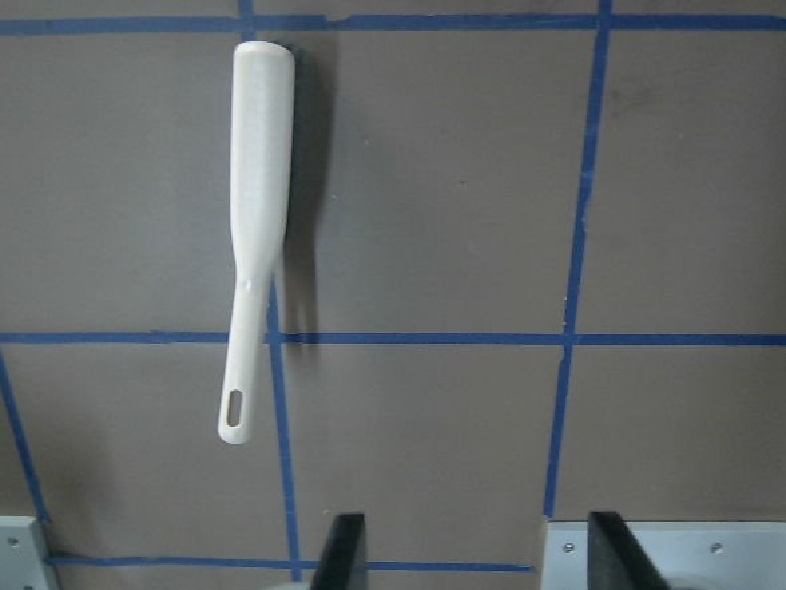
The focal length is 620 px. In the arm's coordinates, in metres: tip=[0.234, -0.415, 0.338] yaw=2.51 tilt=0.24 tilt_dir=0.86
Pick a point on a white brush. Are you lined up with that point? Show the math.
White brush: pixel (262, 80)
Spot straight below the gripper: (454, 250)
Gap right in the picture ~ -0.121 m
Gap up in the picture ~ 0.125 m
Picture right, in the arm's axes = (cos(yaw), sin(yaw)) = (cos(2.51), sin(2.51)) = (-0.807, 0.590)
Picture up, in the arm's axes = (-sin(yaw), cos(yaw)) = (-0.590, -0.807)
Move = gap right * picture right + gap up * picture up = -0.121 * (-0.807, 0.590) + 0.125 * (-0.590, -0.807) = (0.024, -0.172) m
Target = tip + move = (0.234, -0.415) + (0.024, -0.172) = (0.258, -0.587) m
Length of the move = sqrt(0.024**2 + (-0.172)**2) = 0.174 m
Lined up (within 0.02 m)? 0.174 >= 0.02, so no
